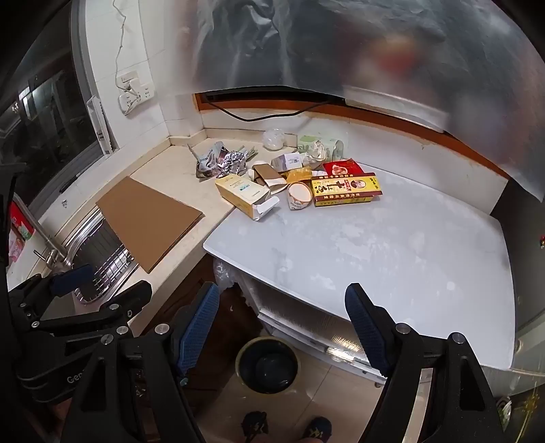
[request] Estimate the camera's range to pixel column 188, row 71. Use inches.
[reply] 18.0
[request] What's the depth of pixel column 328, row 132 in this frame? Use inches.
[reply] 19.7
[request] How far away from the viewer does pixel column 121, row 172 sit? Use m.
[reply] 0.629
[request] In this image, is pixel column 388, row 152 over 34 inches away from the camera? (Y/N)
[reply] N
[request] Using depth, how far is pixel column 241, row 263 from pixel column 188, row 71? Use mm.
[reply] 602
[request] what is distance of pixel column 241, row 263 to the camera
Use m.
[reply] 0.348
